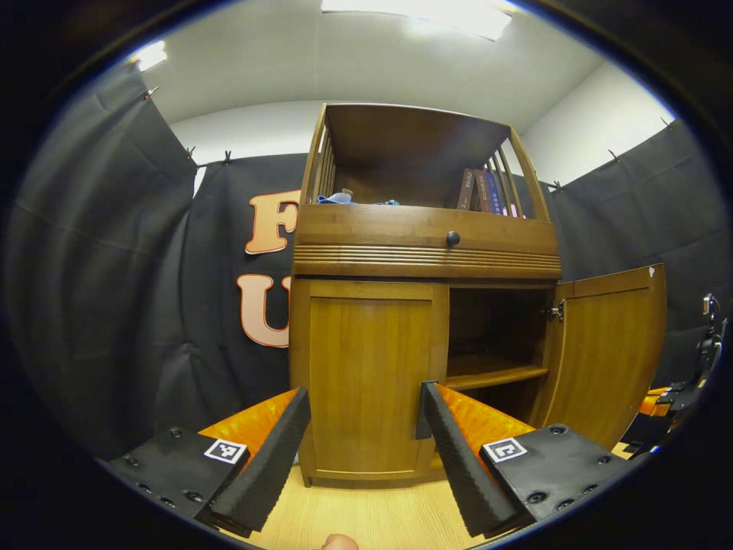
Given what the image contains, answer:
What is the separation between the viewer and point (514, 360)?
20.22 inches

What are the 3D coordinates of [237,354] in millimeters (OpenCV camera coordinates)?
(-522, 365, 843)

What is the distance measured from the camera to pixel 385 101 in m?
1.947

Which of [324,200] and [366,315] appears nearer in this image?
[366,315]

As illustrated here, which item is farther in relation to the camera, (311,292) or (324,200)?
(324,200)

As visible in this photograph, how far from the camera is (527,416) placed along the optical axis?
0.402 m

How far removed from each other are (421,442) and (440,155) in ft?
3.310

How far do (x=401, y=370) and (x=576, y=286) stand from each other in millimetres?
385

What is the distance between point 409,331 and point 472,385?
18.0 cm

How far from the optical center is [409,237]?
0.412m

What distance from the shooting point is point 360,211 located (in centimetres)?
42.3

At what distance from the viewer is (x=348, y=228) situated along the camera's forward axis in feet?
1.360

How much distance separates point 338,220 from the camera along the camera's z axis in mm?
418

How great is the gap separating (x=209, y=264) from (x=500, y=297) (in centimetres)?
110.7

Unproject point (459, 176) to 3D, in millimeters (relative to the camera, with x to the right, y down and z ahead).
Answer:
(379, -461, 875)

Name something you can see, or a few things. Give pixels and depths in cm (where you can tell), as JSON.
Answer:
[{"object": "bright lamp", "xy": [443, 11]}, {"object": "shoe cabinet", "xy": [424, 252], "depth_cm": 40.6}]

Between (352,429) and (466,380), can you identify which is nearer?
(352,429)

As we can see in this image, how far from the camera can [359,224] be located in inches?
16.38
